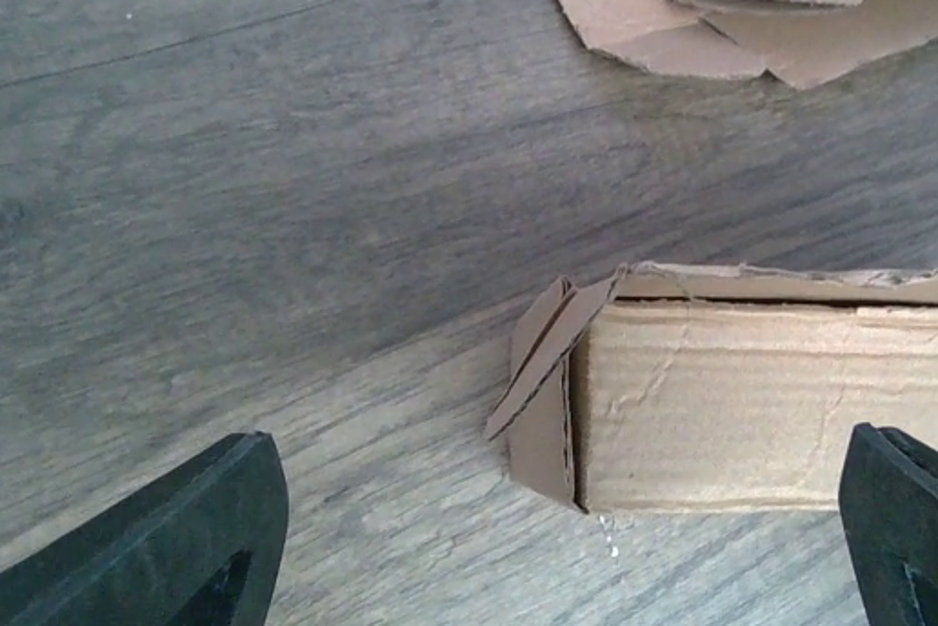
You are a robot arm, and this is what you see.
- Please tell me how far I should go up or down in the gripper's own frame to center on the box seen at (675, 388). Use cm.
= down: 3.2
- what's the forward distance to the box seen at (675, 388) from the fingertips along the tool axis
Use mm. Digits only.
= 58
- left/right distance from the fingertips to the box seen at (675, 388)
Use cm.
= right: 2.5
